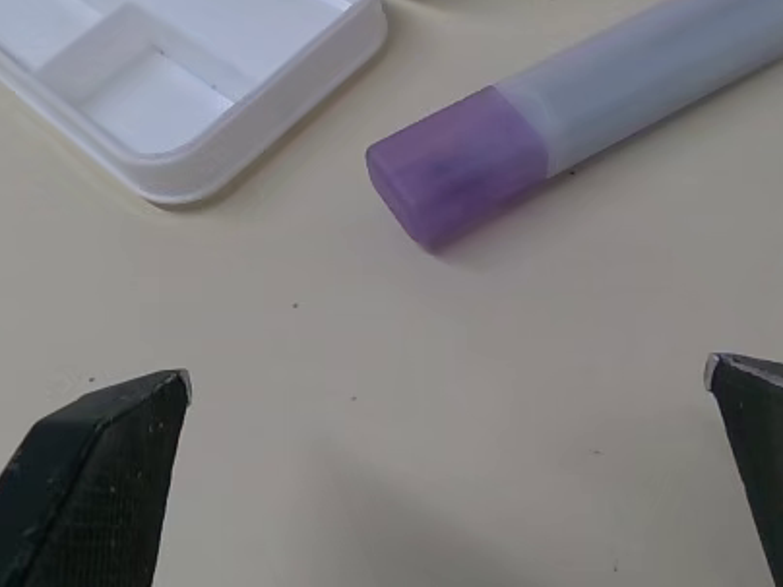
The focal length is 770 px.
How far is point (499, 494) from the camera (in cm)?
13.2
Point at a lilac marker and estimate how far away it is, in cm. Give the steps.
Pixel: (468, 161)
Endpoints: (571, 49), (619, 140)
Size in the image = √((619 − 571)² + (140 − 49)²) = 103 px
Real size ≈ 2.3 cm
Distance from the camera = focal length × real size ÷ size in the image = 770 × 2.3 ÷ 103 = 17.2 cm
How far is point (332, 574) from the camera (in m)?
0.128
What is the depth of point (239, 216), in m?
0.187
